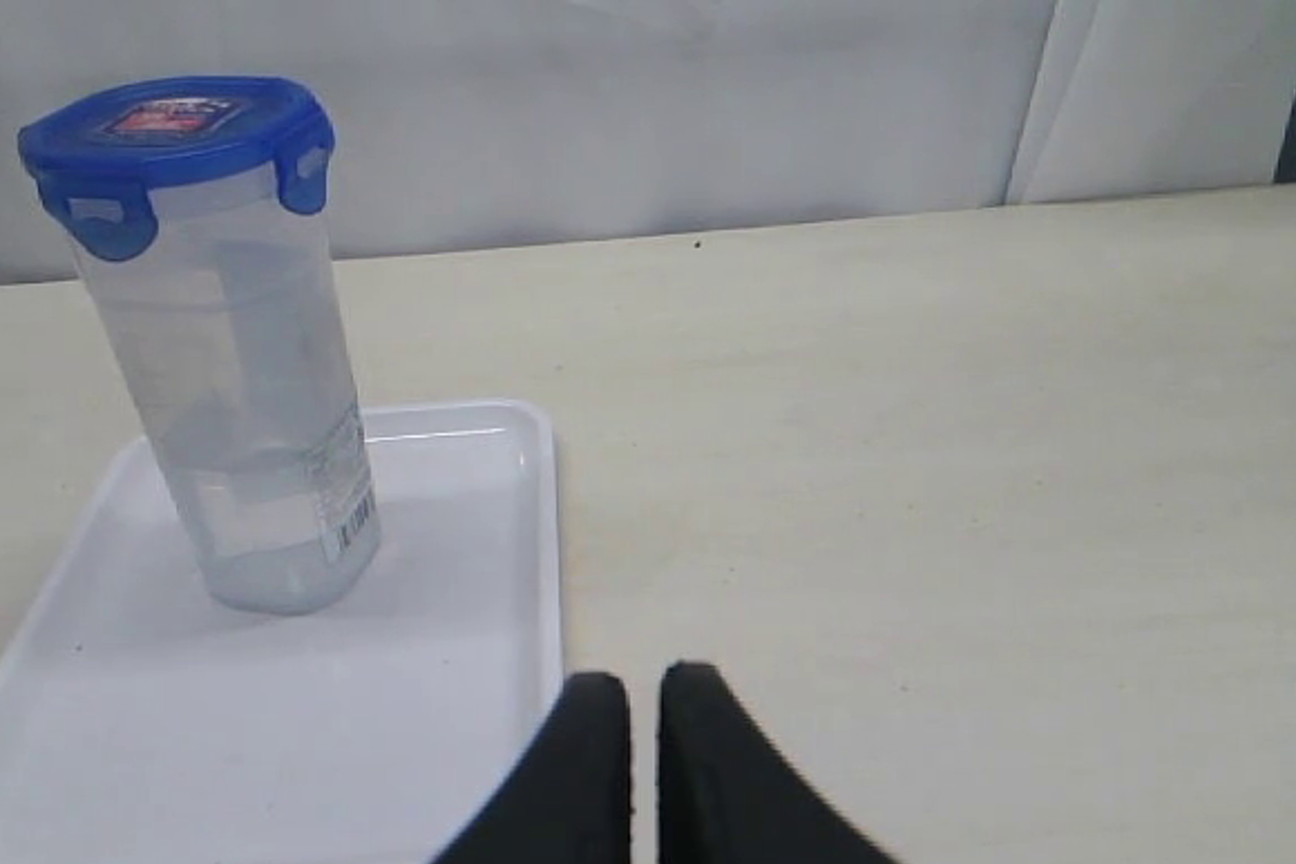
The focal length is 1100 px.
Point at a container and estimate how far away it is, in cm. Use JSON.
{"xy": [186, 184], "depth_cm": 30.5}
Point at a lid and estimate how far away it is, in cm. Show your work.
Location: (121, 144)
Edge pixels: (41, 193), (327, 122)
Apparent size = sqrt((327 - 41)^2 + (193 - 122)^2) = 295 px
Actual size: about 8.2 cm
Distance = focal length * actual size / apparent size = 1100 * 8.2 / 295 = 30.6 cm
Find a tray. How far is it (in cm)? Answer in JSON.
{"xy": [166, 749], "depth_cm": 36.7}
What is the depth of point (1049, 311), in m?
0.597
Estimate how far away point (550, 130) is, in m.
0.670
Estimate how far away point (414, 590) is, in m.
0.429
